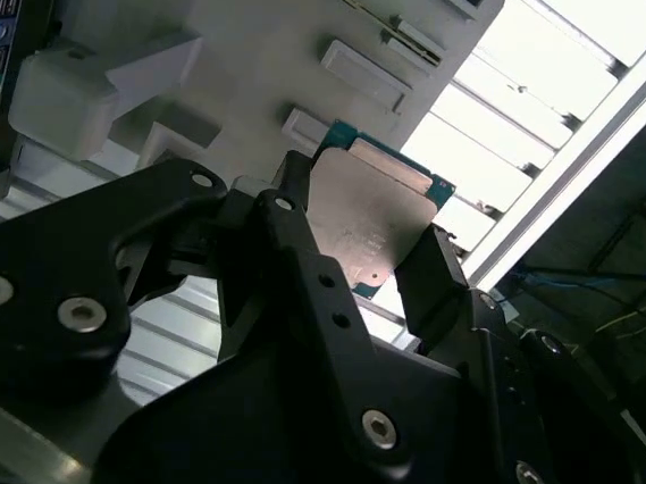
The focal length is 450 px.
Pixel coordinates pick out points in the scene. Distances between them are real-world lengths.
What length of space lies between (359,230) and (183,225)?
0.207 feet

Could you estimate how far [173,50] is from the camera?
0.768 feet

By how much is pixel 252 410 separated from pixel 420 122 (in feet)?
0.853

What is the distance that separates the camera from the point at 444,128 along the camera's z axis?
0.975 ft

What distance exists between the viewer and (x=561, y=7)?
0.259 metres

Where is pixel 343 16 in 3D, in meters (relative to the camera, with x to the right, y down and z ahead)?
(0.012, -0.133, 0.259)

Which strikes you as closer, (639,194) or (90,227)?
(90,227)

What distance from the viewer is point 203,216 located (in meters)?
0.102

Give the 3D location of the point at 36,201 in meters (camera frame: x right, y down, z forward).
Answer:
(-0.213, -0.030, 0.335)

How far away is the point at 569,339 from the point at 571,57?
1.384 metres

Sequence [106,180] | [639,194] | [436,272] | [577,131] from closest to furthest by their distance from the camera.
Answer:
[436,272] → [577,131] → [106,180] → [639,194]

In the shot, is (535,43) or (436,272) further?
(535,43)

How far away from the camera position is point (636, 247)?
124.1 cm

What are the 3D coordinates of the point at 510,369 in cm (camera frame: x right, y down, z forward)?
(3.8, 2.6, 9.0)

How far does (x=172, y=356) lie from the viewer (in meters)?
0.410

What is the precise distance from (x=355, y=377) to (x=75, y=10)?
0.294 m

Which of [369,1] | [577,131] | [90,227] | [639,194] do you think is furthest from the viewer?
[639,194]

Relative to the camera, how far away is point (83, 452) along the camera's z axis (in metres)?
0.055

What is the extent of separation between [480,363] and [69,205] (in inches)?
3.27

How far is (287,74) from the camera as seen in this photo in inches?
10.91

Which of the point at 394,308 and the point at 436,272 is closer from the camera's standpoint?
the point at 436,272

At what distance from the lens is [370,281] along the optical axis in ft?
0.512

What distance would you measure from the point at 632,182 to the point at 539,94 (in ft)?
3.663
